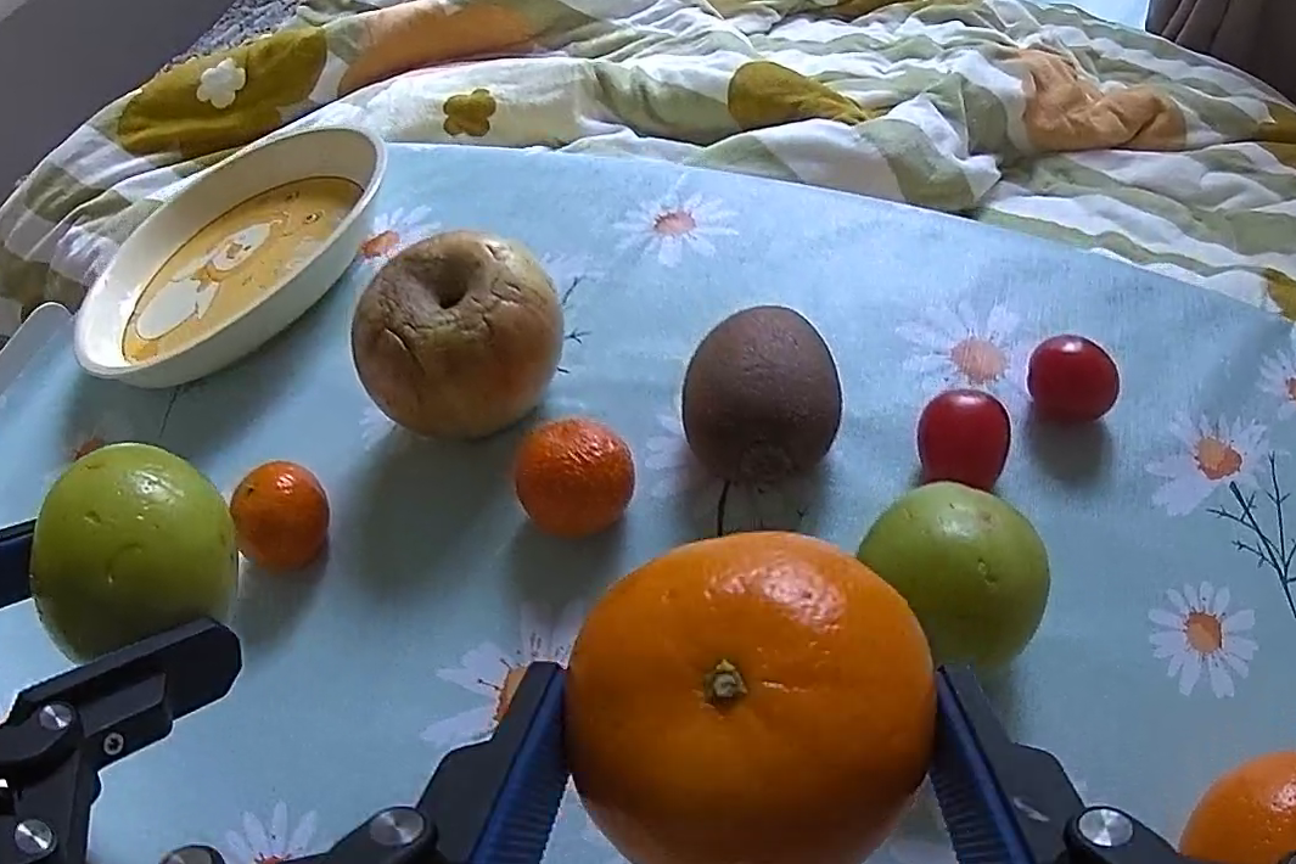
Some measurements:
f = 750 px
To stop the wrinkled brown apple from being pushed sideways into the kiwi, which side of the wrinkled brown apple should a stopper go on, left or right, as the camera sees it?
[A] left
[B] right
[B]
Knock the green citrus into the wrinkled brown apple: which way does the wrinkled brown apple go on camera, left or right?
[A] right
[B] left
[B]
Cropping away the half of the image with the green citrus, which half would be kept, left or right?
[A] left
[B] right
[A]
